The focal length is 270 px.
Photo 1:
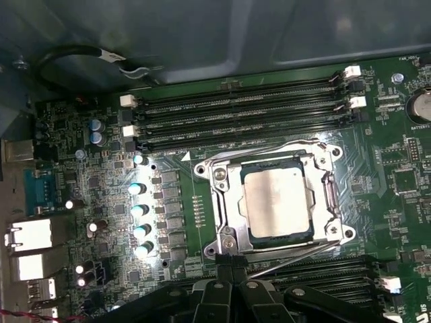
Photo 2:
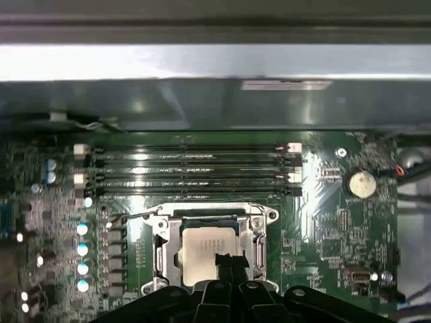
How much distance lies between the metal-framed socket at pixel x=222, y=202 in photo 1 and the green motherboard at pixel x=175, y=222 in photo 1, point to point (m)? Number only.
0.034
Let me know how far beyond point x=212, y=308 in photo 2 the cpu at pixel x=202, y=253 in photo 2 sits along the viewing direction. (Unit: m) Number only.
0.101
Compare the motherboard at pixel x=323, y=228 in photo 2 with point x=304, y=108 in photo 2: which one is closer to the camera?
point x=304, y=108 in photo 2
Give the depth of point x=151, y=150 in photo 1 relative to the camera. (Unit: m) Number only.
0.183
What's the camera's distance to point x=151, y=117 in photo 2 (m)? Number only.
0.164
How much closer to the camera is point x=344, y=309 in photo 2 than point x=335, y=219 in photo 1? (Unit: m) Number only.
0.082
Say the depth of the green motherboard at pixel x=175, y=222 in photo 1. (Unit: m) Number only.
0.178
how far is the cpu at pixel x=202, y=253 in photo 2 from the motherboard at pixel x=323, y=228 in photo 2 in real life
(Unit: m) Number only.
0.094
